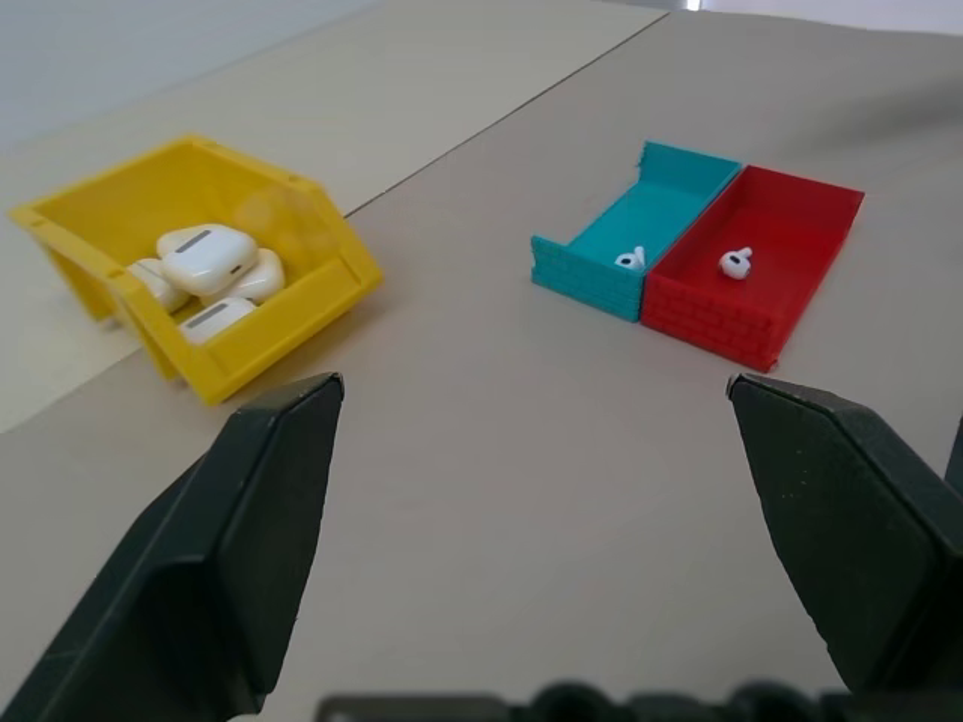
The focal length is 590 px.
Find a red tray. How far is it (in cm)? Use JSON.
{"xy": [793, 221], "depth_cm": 37.5}
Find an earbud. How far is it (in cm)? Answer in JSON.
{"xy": [733, 263], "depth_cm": 33.5}
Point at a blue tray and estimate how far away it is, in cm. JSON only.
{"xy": [680, 181], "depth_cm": 40.8}
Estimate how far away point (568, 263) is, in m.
0.33
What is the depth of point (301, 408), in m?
0.08
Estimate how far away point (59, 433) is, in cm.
30.6
